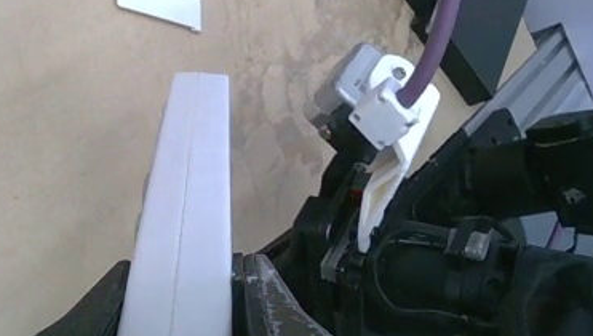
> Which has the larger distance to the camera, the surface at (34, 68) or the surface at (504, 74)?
surface at (504, 74)
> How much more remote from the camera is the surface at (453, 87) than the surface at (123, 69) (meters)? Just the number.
0.246
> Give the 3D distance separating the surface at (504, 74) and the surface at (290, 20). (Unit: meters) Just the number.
0.293
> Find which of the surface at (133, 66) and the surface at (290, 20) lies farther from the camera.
surface at (290, 20)
